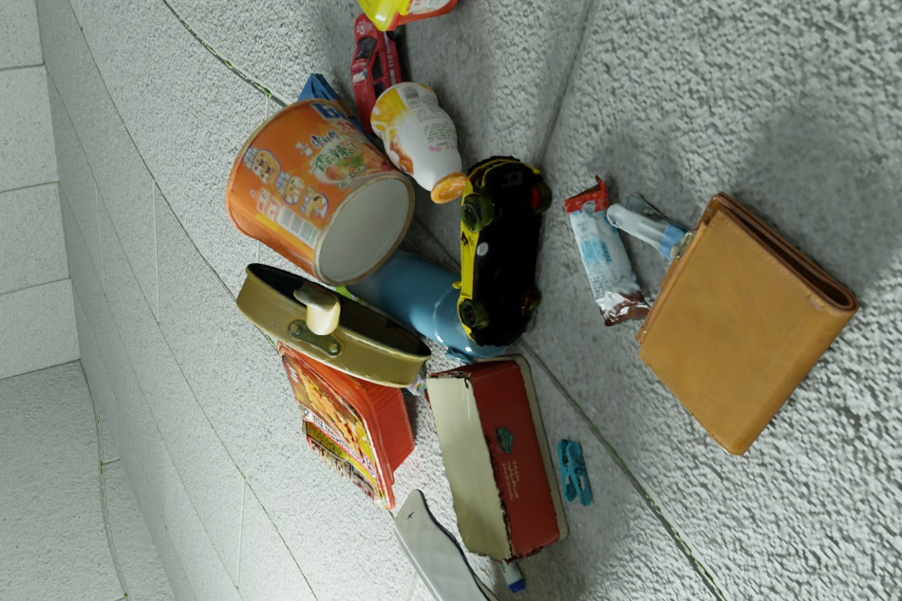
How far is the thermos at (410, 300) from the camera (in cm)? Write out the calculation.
Edge pixels: (374, 272), (505, 349)
Physical size across the view ≈ 14.1 cm
Size in the image = sqrt((505 - 374)^2 + (349 - 272)^2) = 152 px
Focal length ≈ 870 px
Distance from the camera = focal length * physical size / size in the image = 870 * 14.1 / 152 = 80.7 cm
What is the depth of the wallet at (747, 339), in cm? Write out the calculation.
Edge pixels: (792, 245), (673, 394)
Physical size across the view ≈ 11.6 cm
Size in the image = sqrt((792 - 673)^2 + (394 - 245)^2) = 191 px
Distance from the camera = focal length * physical size / size in the image = 870 * 11.6 / 191 = 52.8 cm
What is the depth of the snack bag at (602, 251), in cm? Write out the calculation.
Edge pixels: (584, 190), (630, 320)
Physical size across the view ≈ 9.7 cm
Size in the image = sqrt((630 - 584)^2 + (320 - 190)^2) = 138 px
Distance from the camera = focal length * physical size / size in the image = 870 * 9.7 / 138 = 61.2 cm
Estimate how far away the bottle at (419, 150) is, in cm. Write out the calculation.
Edge pixels: (387, 88), (458, 197)
Physical size across the view ≈ 11.2 cm
Size in the image = sqrt((458 - 387)^2 + (197 - 88)^2) = 130 px
Distance from the camera = focal length * physical size / size in the image = 870 * 11.2 / 130 = 75.0 cm
